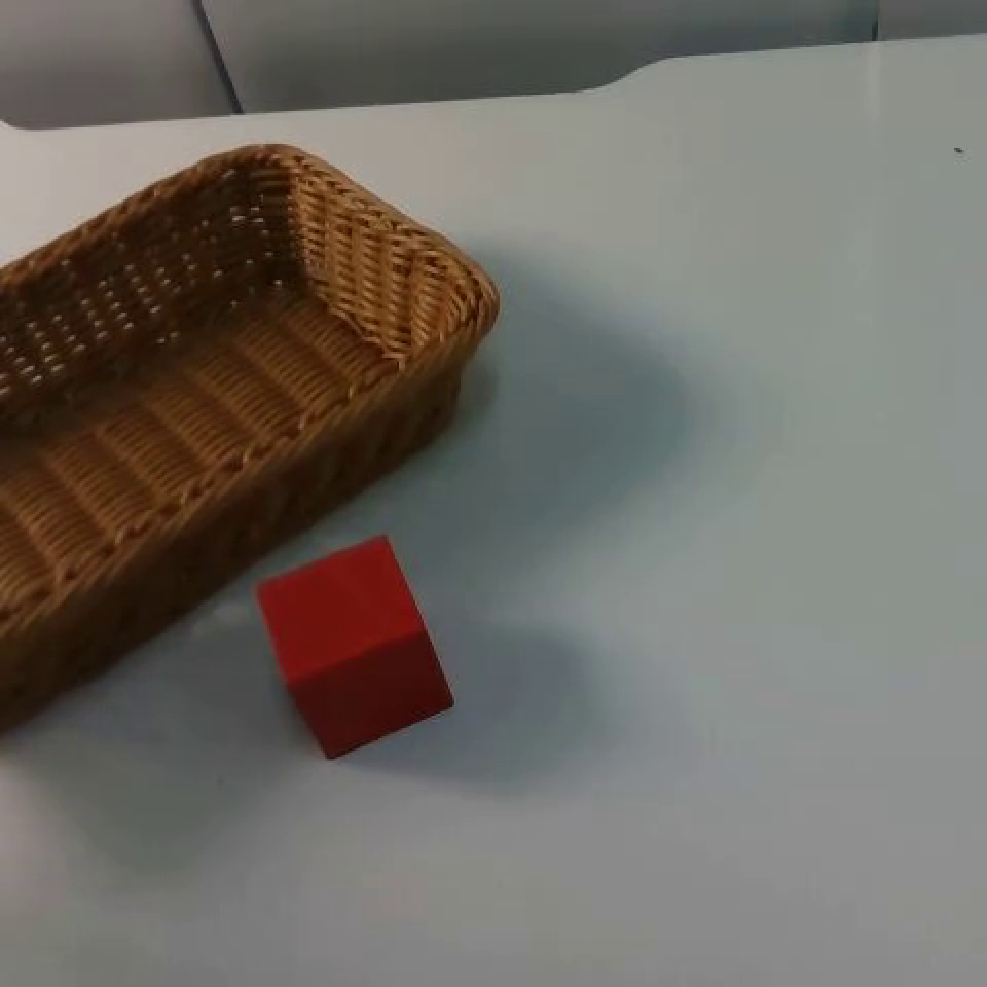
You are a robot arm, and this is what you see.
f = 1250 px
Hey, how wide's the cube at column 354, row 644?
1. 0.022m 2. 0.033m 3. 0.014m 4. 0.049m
4. 0.049m
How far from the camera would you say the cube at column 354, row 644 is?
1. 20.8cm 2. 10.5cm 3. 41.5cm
3. 41.5cm
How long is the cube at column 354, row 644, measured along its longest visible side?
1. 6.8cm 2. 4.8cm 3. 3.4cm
1. 6.8cm
